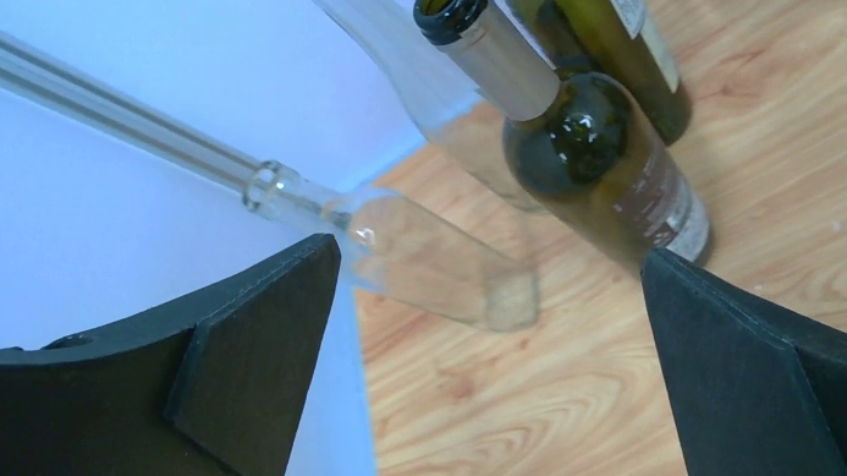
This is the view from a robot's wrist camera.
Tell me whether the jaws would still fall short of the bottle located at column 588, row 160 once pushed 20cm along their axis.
no
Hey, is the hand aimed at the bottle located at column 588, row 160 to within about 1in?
no
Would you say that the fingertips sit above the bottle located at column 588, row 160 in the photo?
no
